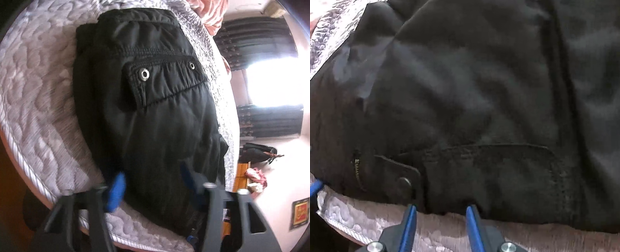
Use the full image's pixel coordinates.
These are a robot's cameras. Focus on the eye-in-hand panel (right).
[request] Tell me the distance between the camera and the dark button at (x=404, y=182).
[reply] about 5.2 in
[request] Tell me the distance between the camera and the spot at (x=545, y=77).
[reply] about 3.8 in
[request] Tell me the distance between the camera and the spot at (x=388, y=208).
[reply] about 6.9 in
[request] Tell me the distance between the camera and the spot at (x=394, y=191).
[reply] about 5.6 in
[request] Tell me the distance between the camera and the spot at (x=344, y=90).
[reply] about 7.4 in
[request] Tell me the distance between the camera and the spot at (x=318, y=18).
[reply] about 17.3 in
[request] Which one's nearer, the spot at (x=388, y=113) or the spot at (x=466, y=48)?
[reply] the spot at (x=466, y=48)
